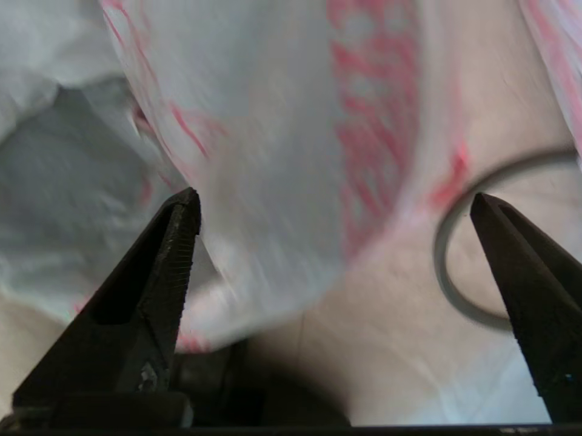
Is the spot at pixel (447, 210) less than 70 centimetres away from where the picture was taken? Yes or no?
Yes.
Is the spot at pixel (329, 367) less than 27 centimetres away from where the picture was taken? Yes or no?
No.
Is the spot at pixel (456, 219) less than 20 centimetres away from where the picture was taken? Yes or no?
No.
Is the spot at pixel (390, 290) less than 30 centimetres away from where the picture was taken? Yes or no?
No.
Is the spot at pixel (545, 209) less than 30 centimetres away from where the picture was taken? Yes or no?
No.
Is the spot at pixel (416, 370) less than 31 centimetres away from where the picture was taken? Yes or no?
No.
